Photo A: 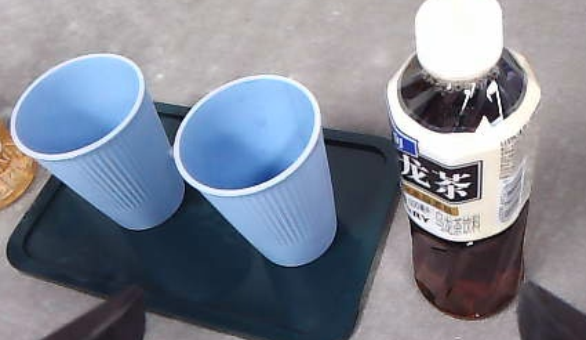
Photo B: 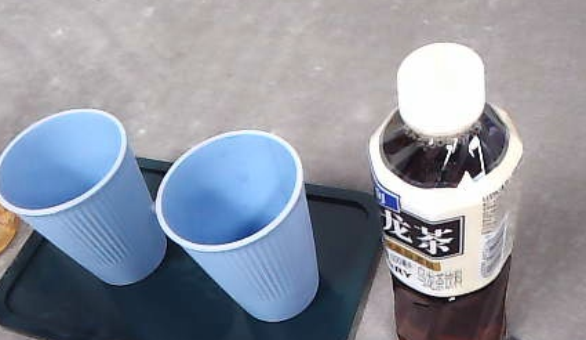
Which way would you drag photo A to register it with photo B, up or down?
down
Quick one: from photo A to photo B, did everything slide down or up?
down
